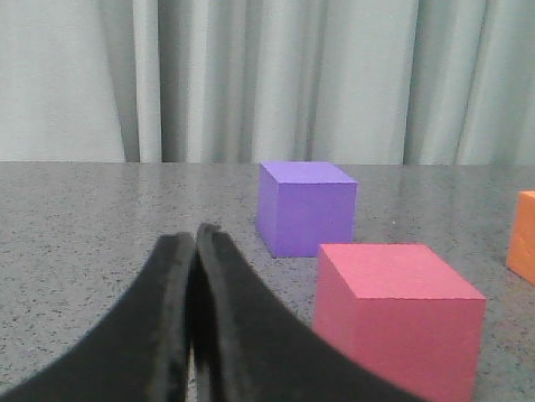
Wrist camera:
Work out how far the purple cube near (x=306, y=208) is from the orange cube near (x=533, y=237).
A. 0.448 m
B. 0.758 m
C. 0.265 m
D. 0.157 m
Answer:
D. 0.157 m
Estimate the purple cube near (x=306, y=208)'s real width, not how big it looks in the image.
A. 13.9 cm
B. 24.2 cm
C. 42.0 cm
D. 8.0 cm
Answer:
D. 8.0 cm
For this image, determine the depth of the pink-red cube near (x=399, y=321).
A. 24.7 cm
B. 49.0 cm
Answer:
A. 24.7 cm
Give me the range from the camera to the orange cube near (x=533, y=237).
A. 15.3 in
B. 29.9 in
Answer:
A. 15.3 in
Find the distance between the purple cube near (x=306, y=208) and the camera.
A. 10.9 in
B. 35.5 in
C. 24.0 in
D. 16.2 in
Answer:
D. 16.2 in
